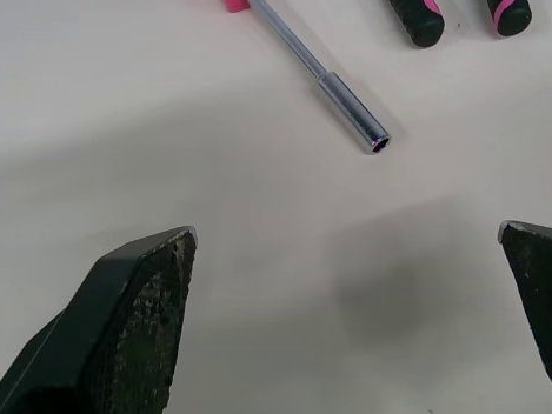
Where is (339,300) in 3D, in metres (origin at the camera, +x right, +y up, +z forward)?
(0.017, -0.025, 0.123)

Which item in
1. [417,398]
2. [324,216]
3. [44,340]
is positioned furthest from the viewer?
[324,216]

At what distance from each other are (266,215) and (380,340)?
46 millimetres

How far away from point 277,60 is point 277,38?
11 millimetres

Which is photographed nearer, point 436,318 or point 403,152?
point 436,318

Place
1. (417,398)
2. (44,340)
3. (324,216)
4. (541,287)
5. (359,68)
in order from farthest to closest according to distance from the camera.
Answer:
(359,68)
(324,216)
(417,398)
(541,287)
(44,340)

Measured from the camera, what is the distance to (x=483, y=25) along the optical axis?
6.60 inches

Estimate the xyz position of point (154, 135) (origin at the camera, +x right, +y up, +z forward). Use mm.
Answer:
(-38, 22, 147)

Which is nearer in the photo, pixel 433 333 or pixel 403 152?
pixel 433 333

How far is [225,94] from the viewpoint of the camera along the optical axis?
0.154 m

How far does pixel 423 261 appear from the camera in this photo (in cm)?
12.6

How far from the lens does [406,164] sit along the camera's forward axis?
140 millimetres

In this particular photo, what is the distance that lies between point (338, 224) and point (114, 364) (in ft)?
0.265

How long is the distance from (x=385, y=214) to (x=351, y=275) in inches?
0.84

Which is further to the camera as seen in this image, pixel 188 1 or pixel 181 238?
pixel 188 1

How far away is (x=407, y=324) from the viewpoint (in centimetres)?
11.9

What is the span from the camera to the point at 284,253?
0.423 feet

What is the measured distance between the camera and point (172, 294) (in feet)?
0.290

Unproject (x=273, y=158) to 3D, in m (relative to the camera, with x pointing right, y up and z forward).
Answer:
(-0.001, 0.015, 0.143)

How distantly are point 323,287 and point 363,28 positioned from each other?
10.0 cm

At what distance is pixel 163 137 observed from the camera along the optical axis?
0.147 m

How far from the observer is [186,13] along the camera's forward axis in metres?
0.172

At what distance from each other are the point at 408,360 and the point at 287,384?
0.101 ft
